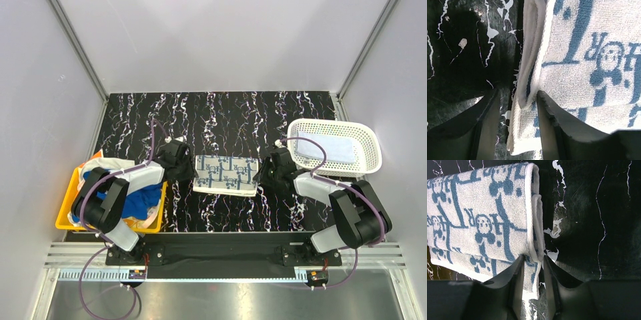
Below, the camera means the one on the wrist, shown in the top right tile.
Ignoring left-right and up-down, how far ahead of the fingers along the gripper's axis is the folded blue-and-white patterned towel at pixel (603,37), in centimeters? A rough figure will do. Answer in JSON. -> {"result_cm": 3}
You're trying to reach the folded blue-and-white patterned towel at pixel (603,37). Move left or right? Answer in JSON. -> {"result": "right"}
